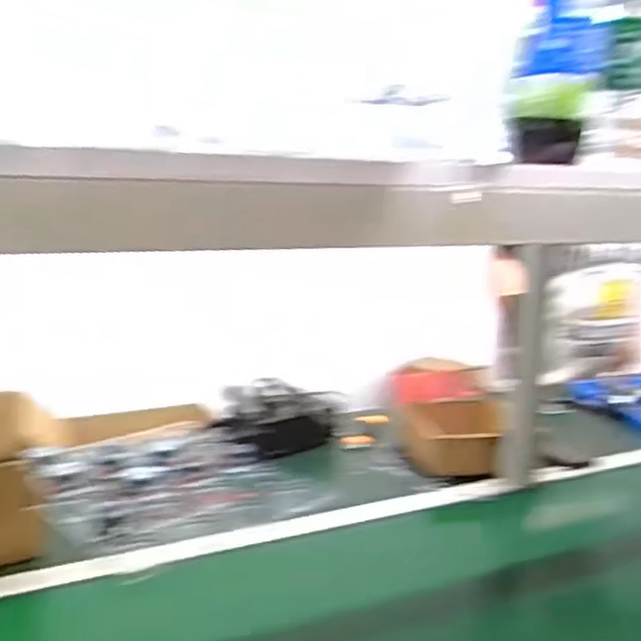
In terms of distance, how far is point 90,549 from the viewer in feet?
2.97

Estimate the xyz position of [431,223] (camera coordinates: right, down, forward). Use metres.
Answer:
(0.074, -0.065, 0.467)

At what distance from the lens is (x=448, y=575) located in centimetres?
106.0

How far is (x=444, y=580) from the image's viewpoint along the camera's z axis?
1.06 m

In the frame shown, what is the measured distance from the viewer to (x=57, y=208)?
0.39 metres

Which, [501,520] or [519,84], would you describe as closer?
[519,84]

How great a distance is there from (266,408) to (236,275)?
173.1cm

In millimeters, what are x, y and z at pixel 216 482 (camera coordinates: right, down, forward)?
(-159, 248, 1057)

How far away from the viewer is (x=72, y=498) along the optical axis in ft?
3.40

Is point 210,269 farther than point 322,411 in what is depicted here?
Yes

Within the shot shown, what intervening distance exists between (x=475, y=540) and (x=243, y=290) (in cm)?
194.1

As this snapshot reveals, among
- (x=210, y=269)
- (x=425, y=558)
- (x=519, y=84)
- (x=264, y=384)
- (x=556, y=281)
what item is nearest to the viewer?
(x=519, y=84)

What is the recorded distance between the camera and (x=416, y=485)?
1143 millimetres

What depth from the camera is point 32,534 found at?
0.87 m

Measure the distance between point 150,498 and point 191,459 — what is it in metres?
0.13

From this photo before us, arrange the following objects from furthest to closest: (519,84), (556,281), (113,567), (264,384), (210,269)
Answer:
(210,269) > (556,281) > (264,384) > (113,567) > (519,84)

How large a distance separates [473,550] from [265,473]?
34.5 cm

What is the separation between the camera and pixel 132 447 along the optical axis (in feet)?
3.83

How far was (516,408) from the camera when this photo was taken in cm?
107.6

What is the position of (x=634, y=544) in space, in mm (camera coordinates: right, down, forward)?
(738, 526, 1615)

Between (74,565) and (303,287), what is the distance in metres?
2.01

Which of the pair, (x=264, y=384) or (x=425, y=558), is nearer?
(x=425, y=558)

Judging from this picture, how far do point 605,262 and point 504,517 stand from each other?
2.773 ft
